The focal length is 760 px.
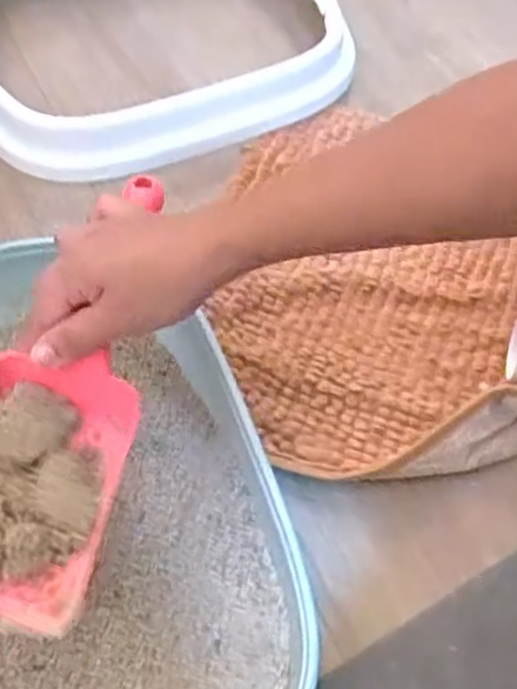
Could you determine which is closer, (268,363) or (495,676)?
(495,676)

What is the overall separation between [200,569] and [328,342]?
199 millimetres

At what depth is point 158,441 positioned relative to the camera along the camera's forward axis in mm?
538

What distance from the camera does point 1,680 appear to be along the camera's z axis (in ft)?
1.513

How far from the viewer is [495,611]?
49.8 centimetres

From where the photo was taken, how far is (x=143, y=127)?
0.673m

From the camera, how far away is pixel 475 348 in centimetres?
60.3

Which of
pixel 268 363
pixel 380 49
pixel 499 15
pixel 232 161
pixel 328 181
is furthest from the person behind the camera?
pixel 499 15

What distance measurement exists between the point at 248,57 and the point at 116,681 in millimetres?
609

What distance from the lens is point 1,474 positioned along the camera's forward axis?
15.59 inches

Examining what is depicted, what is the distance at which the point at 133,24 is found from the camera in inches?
30.62

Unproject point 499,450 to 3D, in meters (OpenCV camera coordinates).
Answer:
(0.172, 0.075, 0.547)

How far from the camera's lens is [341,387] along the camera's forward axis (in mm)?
578

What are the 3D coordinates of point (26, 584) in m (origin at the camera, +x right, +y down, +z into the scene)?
(-0.110, 0.114, 0.370)

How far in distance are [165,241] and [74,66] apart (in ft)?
1.529

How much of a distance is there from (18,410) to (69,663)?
169mm

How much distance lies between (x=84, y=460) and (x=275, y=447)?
0.175 metres

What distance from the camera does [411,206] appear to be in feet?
1.095

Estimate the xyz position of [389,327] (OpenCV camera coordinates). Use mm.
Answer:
(106, -14, 612)

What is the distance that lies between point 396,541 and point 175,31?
0.562 meters

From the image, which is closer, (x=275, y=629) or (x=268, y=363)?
(x=275, y=629)

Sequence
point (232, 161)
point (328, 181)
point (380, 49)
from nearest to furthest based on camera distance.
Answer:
1. point (328, 181)
2. point (232, 161)
3. point (380, 49)
